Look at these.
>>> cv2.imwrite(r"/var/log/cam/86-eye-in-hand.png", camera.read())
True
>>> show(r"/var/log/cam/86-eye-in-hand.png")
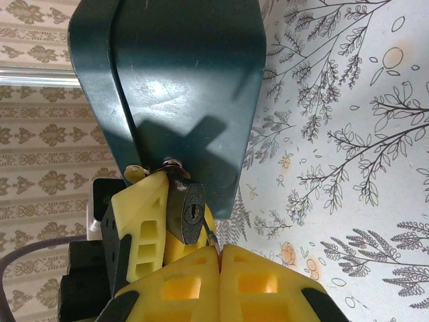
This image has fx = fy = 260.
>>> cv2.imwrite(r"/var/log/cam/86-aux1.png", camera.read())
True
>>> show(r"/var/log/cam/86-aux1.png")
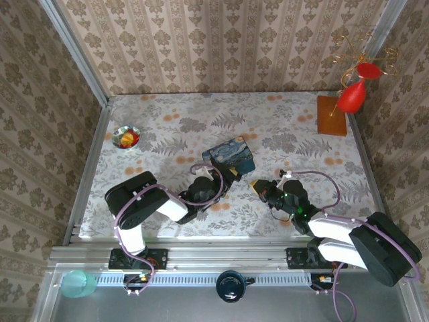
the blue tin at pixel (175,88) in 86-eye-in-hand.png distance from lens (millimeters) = 118
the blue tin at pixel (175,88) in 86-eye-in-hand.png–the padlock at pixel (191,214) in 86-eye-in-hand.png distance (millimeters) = 64
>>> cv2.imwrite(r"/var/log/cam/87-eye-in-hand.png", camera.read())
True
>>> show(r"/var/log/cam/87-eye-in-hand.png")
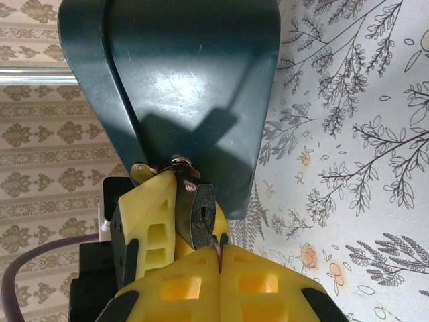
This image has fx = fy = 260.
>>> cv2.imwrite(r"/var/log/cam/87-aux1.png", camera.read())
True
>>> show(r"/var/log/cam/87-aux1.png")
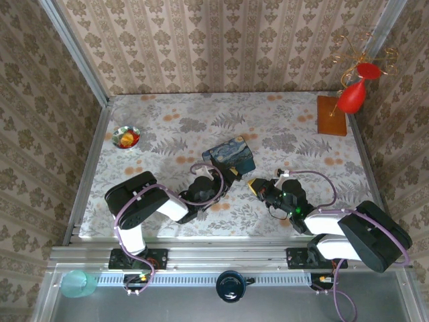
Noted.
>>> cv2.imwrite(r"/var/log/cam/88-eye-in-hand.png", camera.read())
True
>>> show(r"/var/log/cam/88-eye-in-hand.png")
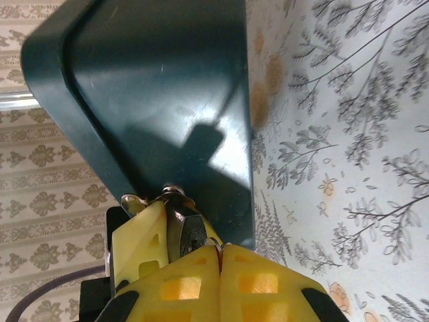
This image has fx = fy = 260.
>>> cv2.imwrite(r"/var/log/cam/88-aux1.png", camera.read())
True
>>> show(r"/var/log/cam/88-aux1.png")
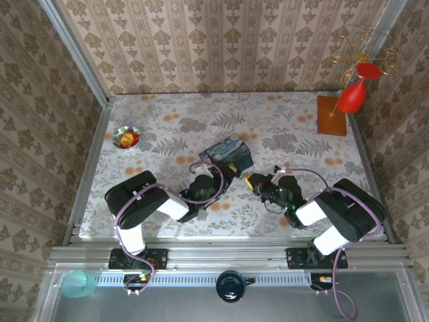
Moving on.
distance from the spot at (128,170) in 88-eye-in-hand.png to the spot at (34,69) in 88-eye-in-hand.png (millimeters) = 56
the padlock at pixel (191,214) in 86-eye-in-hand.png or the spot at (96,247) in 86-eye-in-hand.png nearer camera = padlock at pixel (191,214) in 86-eye-in-hand.png
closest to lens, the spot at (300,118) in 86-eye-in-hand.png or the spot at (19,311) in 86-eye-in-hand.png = spot at (300,118) in 86-eye-in-hand.png
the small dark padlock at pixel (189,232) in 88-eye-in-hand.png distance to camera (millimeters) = 117
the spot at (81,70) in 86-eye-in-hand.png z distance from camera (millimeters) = 110
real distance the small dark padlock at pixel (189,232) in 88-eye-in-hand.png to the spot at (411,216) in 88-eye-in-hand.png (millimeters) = 93
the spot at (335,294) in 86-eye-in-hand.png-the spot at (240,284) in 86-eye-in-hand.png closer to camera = spot at (240,284) in 86-eye-in-hand.png
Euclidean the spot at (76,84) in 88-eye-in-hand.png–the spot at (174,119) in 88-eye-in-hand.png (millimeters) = 39
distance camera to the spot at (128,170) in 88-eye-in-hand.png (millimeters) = 128
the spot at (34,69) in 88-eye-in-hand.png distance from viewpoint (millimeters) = 94
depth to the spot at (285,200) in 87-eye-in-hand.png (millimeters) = 210
